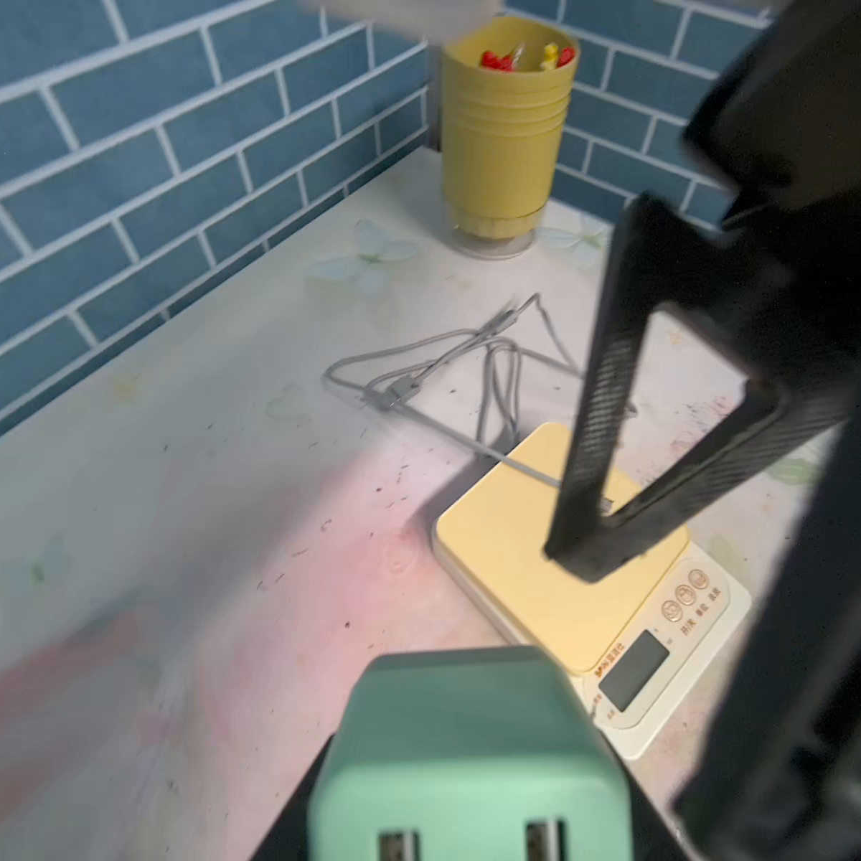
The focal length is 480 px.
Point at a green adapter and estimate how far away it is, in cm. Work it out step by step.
Position in the image: (535, 802)
Edges: (327, 753), (612, 753)
Size in pixels = 612 − 327 = 285 px
Real size ≈ 4.1 cm
Distance from the camera = focal length × real size ÷ size in pixels = 480 × 4.1 ÷ 285 = 6.9 cm
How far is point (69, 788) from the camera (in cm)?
25.5
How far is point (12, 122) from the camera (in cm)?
29.8
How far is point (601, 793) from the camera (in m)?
0.065
